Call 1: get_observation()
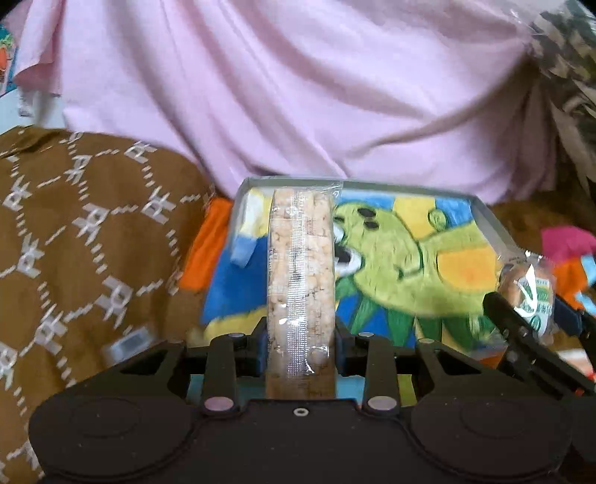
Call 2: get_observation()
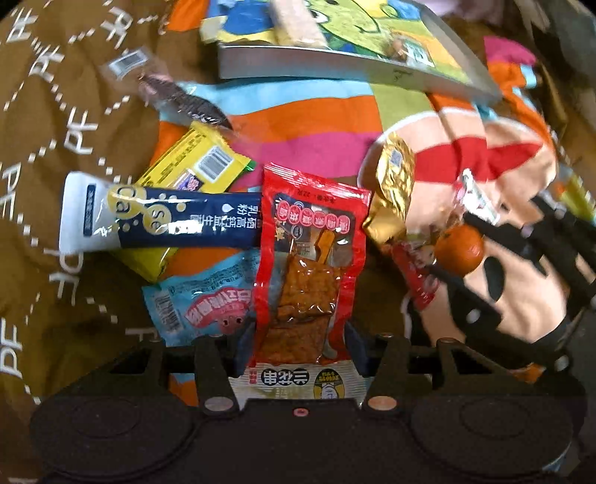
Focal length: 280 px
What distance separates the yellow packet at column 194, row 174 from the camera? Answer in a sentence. As far as I can tell, the yellow packet at column 194, row 174 is 16.3 cm from the camera.
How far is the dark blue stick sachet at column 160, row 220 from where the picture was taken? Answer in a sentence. Looking through the camera, the dark blue stick sachet at column 160, row 220 is about 13.7 cm away.
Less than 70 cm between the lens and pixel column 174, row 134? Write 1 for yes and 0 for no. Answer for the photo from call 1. 1
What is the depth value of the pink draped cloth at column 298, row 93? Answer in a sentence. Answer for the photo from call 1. The pink draped cloth at column 298, row 93 is at a depth of 30.3 cm.
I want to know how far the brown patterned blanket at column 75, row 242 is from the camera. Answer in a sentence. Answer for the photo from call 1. The brown patterned blanket at column 75, row 242 is at a depth of 17.2 cm.
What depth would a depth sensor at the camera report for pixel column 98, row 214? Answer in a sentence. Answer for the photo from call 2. From the lens, pixel column 98, row 214 is about 11.8 cm away.
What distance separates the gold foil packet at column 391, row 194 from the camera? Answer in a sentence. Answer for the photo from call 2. The range from the camera to the gold foil packet at column 391, row 194 is 20.4 cm.
